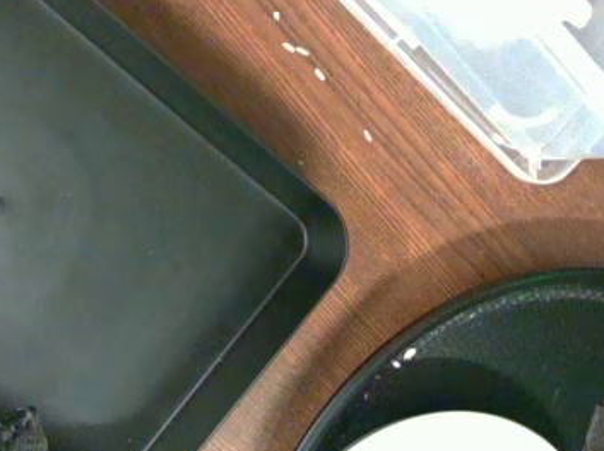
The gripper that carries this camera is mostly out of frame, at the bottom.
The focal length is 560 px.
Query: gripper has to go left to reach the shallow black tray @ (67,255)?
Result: Yes.
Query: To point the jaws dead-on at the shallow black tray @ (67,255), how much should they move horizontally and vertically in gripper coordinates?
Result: 11.6 cm to the left, 4.7 cm down.
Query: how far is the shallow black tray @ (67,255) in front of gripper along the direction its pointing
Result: Roughly 15.4 cm.
